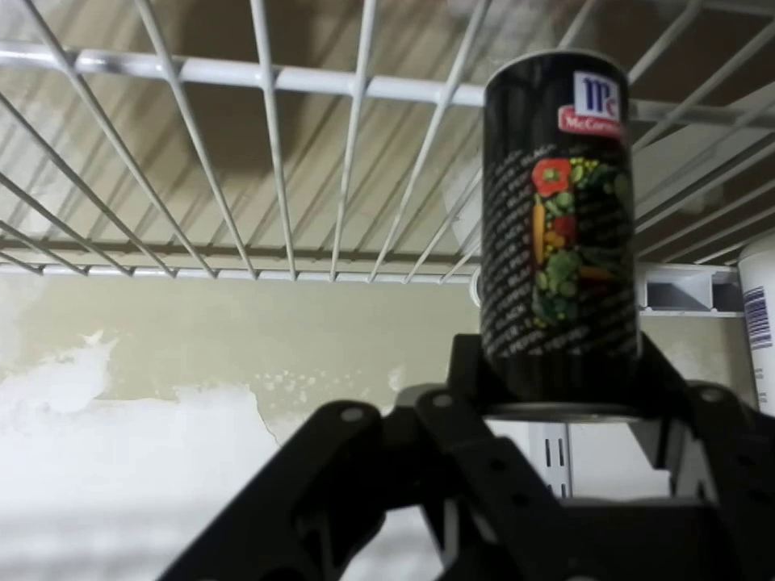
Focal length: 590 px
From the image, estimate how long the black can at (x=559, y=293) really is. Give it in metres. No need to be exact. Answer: The physical length of the black can at (x=559, y=293) comes to roughly 0.09 metres.
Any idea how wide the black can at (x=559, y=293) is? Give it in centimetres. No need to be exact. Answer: The black can at (x=559, y=293) measures 4 centimetres across.
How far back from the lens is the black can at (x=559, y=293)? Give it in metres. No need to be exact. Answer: The black can at (x=559, y=293) is at a depth of 0.14 metres.
